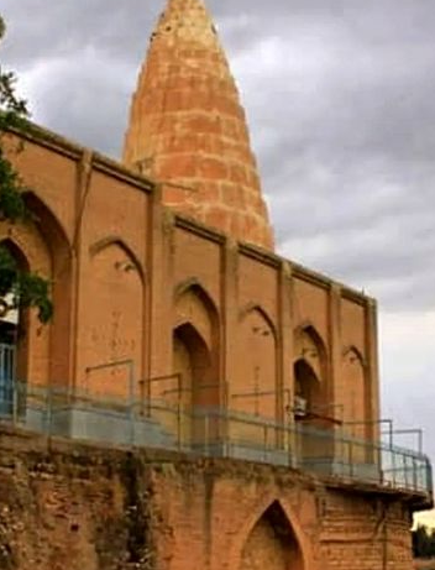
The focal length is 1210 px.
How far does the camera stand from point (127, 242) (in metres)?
17.7

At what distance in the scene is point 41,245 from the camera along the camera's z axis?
16.5m

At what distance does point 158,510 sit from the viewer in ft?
43.8

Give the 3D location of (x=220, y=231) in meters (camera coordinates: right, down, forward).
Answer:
(0.05, -0.87, 19.89)

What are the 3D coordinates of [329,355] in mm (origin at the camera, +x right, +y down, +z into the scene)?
(2099, 1322, 22695)

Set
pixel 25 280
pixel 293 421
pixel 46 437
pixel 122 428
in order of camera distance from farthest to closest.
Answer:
pixel 293 421 > pixel 122 428 > pixel 46 437 > pixel 25 280

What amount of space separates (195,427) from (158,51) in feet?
28.6

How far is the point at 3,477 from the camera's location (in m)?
11.8

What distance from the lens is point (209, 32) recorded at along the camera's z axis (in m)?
24.5

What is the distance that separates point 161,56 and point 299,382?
7001 mm

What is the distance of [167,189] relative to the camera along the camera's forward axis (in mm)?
21880

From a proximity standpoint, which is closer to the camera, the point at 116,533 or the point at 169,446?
the point at 116,533

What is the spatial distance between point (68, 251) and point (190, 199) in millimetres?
5677

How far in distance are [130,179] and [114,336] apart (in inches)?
93.9

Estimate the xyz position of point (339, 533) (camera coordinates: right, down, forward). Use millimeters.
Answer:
(1724, 3519, 17062)

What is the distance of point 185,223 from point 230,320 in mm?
1803

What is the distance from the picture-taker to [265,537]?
1554 cm

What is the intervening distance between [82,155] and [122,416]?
390 centimetres

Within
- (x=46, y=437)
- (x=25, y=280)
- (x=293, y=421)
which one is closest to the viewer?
(x=25, y=280)

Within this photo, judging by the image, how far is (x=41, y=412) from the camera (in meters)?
15.2

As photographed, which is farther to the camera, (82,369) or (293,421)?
(293,421)

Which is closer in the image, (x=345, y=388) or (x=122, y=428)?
(x=122, y=428)

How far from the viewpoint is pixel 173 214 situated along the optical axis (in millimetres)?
18765
